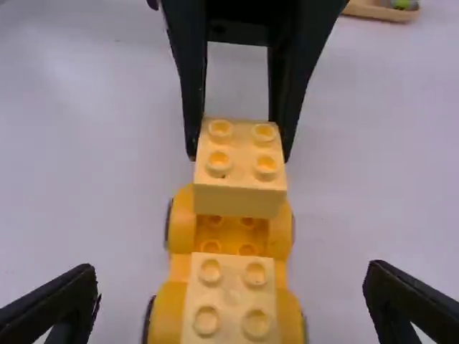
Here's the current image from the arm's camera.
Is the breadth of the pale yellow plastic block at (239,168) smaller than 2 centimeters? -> No
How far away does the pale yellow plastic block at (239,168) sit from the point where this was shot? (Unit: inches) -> 4.0 inches
